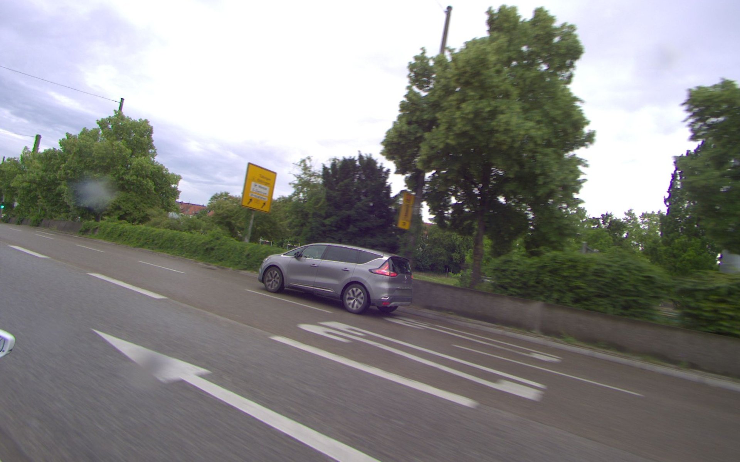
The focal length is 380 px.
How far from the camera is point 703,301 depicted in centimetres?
912

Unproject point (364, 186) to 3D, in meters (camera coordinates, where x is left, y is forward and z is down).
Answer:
(0.28, 15.68, -2.19)

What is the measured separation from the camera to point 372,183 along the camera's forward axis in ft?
52.4

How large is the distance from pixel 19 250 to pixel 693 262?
46.3m

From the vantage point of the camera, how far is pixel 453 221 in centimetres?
1770

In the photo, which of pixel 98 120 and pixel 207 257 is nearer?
pixel 207 257

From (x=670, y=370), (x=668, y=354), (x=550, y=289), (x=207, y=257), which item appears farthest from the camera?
(x=207, y=257)

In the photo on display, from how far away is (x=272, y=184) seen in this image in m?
18.7

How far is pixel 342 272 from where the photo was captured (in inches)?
386

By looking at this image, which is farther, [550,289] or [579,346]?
[550,289]

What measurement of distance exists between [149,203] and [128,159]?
12.1 feet

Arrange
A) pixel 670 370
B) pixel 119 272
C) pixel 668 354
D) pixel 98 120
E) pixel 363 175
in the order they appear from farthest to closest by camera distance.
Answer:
pixel 98 120, pixel 363 175, pixel 119 272, pixel 668 354, pixel 670 370

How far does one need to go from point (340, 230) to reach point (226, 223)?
7437mm

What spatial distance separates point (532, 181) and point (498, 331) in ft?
16.9

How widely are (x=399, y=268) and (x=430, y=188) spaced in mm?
7431

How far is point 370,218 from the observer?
15.4 meters

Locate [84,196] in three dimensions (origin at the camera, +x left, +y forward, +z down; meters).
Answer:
(21.26, 28.21, -3.22)

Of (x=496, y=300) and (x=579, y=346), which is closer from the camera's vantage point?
(x=579, y=346)

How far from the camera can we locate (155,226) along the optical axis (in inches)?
939

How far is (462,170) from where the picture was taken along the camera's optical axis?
48.6 feet

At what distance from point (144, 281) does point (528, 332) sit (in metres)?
9.66

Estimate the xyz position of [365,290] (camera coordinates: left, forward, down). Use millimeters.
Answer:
(143, 9319, 1168)

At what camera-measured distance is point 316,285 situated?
1012 centimetres
